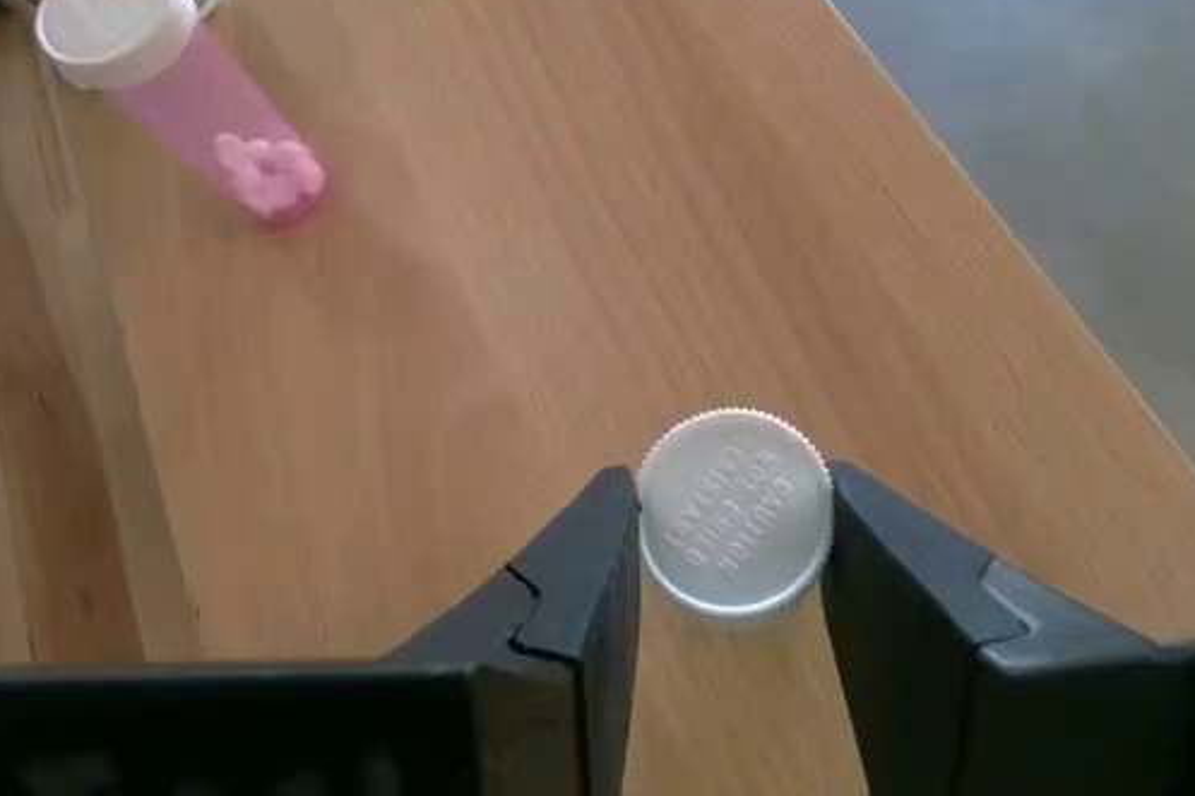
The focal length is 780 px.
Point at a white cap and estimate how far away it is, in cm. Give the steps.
Location: (732, 515)
Edge pixels: (735, 410), (735, 616)
Size in pixels = 616 - 410 = 206 px
True size ≈ 2.6 cm
Depth = focal length · true size / size in pixels = 780 · 2.6 / 206 = 9.8 cm
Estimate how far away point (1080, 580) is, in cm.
14.7
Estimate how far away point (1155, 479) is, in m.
0.152
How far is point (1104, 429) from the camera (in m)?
0.157
